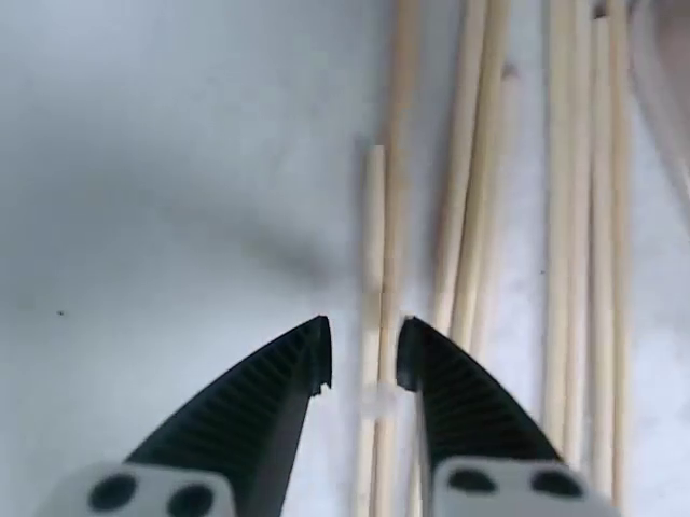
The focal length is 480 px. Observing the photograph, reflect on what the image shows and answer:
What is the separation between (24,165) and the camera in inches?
4.77

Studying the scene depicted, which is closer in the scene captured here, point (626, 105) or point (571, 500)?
point (571, 500)

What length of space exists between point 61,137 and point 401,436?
4.85 inches

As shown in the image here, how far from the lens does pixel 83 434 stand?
0.14 m

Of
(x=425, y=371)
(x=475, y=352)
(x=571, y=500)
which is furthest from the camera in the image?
(x=475, y=352)

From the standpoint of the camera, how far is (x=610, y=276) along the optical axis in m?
0.14

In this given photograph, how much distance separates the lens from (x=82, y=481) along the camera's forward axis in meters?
0.07

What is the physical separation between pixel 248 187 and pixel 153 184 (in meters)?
0.02

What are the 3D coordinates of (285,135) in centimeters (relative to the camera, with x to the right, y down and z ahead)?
(-1.8, -3.2, 12.5)

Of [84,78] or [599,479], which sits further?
[599,479]

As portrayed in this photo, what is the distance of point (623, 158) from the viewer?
0.433 feet

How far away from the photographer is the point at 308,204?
0.13m

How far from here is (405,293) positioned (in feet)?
0.45

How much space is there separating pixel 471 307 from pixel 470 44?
0.07 metres

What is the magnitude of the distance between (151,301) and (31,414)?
0.158 feet

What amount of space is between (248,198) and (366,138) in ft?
0.11

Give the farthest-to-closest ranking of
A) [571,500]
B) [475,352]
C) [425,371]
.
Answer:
[475,352]
[425,371]
[571,500]

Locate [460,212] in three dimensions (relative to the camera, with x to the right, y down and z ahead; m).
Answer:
(0.028, -0.013, 0.131)

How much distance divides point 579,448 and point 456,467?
92mm

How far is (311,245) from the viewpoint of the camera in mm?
131

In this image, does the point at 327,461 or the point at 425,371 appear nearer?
the point at 425,371

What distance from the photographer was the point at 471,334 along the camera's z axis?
0.14 metres

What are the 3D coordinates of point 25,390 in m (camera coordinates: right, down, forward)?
(-0.091, 0.036, 0.134)
